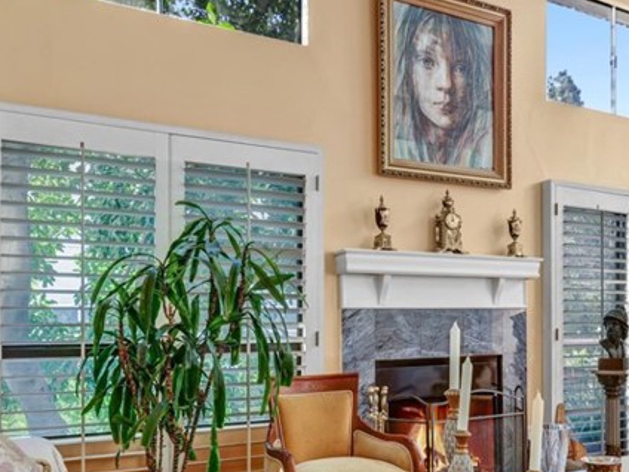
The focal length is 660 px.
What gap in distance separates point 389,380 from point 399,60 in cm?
192

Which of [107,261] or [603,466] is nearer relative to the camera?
[603,466]

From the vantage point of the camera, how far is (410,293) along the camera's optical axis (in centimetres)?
391

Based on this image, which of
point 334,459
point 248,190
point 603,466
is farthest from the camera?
point 248,190

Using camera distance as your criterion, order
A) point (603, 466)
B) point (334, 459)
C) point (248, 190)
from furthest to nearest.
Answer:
point (248, 190)
point (334, 459)
point (603, 466)

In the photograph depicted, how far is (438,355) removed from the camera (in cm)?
398

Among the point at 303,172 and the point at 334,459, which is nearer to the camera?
the point at 334,459

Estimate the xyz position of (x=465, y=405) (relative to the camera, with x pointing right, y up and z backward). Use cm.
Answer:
(45, -51, -191)

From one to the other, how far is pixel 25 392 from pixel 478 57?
3192 mm

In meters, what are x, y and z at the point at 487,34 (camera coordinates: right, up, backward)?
(1.14, 1.29, -4.40)

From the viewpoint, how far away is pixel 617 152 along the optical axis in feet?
15.5

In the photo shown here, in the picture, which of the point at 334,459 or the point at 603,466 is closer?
the point at 603,466

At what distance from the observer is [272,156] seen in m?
3.73

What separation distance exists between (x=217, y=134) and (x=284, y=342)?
111 cm

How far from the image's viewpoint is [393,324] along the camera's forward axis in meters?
3.90

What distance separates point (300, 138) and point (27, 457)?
6.95 ft

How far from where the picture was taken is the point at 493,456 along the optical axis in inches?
148

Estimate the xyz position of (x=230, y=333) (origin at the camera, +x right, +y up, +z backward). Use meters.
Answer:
(-0.35, -0.44, -2.99)

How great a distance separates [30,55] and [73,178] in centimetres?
59

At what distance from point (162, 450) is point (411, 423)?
1409 millimetres

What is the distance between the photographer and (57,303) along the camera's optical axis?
10.7ft

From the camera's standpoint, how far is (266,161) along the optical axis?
12.2 ft

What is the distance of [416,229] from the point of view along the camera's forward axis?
4.06 metres
